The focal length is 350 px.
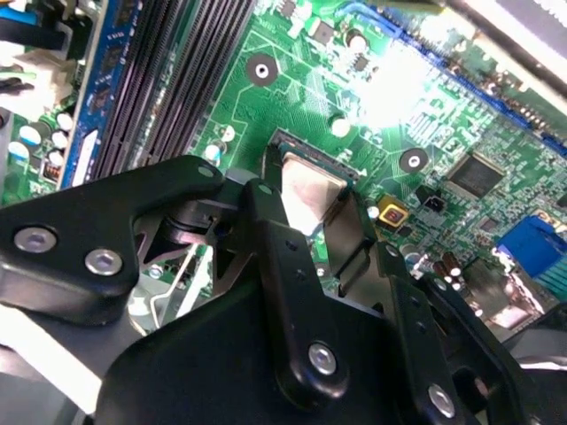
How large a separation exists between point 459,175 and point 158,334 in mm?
143

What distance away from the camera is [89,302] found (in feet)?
0.198

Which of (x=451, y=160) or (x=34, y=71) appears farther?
(x=451, y=160)

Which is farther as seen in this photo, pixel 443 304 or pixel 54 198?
pixel 443 304

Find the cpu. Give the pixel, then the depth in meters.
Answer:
(310,189), 0.153 meters

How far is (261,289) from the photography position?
0.264 ft

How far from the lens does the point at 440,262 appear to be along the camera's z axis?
18.2 centimetres

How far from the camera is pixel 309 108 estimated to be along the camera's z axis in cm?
14.1

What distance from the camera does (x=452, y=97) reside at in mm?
138

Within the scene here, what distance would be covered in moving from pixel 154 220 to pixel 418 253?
0.130 m

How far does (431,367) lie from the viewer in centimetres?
7.7

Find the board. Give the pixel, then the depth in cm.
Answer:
(354, 88), 13.6 cm

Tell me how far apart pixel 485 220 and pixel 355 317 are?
0.380ft

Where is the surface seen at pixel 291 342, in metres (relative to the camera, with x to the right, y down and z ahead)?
(0.002, 0.024, 0.064)

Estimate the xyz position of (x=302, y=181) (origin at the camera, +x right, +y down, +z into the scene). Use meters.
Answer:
(0.008, -0.012, 0.150)

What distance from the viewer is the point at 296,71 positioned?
0.435ft

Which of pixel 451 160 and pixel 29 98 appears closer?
pixel 29 98

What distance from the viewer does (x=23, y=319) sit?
0.060 meters

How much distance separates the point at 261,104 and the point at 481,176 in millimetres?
102
